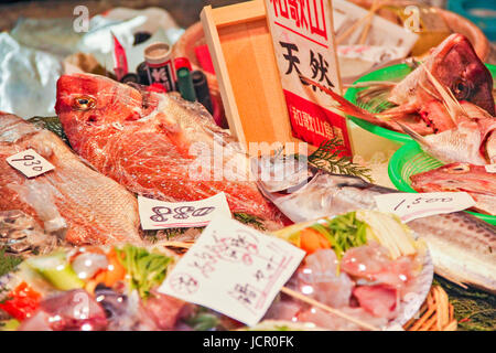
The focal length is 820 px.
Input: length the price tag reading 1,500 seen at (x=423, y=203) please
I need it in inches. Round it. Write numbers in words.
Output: four inches
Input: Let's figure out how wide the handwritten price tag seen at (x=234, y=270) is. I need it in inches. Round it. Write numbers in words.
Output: five inches
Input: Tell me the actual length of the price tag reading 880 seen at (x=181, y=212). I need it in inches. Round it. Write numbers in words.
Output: four inches
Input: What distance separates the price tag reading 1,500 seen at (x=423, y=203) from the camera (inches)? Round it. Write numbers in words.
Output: thirty-three inches
